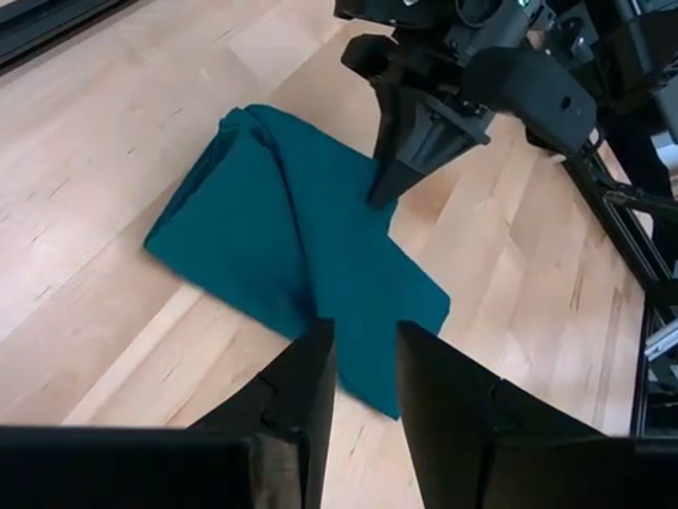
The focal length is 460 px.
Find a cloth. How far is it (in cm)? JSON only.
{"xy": [270, 233], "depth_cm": 30.6}
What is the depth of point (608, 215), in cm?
66.6
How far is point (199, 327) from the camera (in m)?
0.278
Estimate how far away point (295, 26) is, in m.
0.382
